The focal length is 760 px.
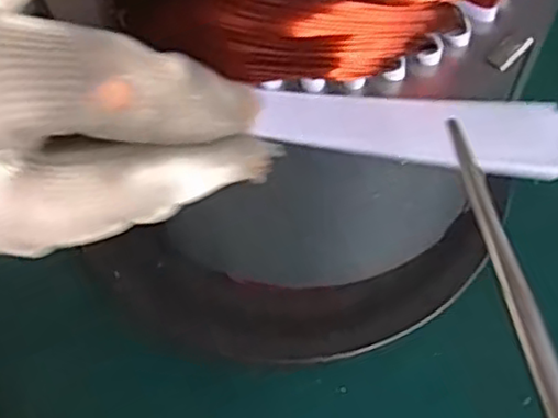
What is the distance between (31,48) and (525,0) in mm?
142

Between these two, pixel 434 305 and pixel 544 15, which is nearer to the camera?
pixel 544 15

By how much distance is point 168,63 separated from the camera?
165mm

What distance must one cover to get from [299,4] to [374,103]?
0.034 meters

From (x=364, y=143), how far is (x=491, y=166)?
0.032m

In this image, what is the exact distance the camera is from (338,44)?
0.179 meters

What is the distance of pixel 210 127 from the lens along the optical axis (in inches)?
6.86

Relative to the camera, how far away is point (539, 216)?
0.338 metres

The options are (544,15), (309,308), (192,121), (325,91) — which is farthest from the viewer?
(309,308)

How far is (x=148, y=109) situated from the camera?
0.530ft

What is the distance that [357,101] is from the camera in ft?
0.633

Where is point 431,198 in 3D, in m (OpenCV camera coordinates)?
(0.047, -0.003, 0.235)

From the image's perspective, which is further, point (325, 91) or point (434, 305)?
point (434, 305)

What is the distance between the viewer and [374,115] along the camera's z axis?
0.191m

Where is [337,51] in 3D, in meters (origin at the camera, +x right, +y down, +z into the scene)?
(0.014, -0.038, 0.180)

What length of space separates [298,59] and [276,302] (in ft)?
0.485

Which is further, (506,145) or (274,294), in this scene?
(274,294)

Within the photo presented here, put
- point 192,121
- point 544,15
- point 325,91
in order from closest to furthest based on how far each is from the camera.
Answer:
point 192,121 → point 325,91 → point 544,15

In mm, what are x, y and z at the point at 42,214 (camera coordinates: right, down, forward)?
(-55, 1, 179)

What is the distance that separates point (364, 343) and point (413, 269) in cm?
3.7

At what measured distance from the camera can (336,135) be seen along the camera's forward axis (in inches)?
7.46

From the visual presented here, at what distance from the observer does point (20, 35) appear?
151mm
